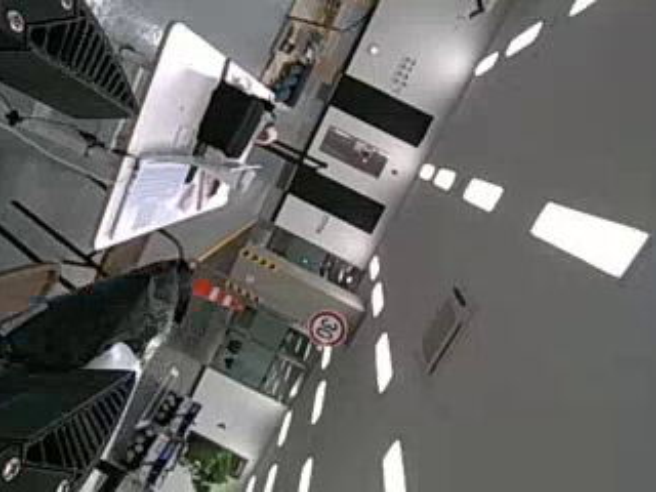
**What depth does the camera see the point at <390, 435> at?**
4212 millimeters

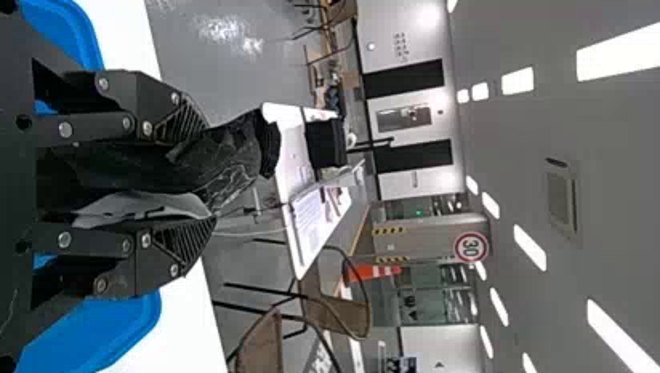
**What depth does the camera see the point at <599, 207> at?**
3004 millimeters

